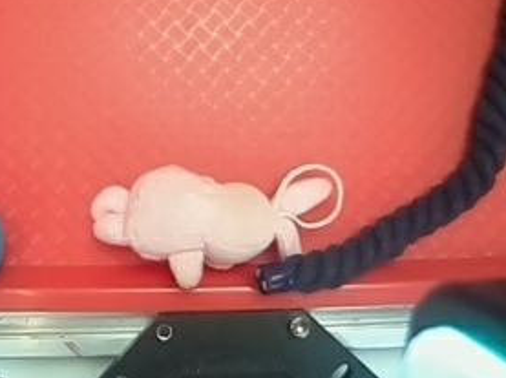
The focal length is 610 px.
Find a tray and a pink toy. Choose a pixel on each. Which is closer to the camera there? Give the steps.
Tray: at (4, 15), depth ≈ 28.5 cm
Pink toy: at (183, 220), depth ≈ 25.3 cm
Depths: 25.3 < 28.5
Closer: pink toy
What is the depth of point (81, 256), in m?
0.277
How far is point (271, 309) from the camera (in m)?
0.261
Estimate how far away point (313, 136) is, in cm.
28.6
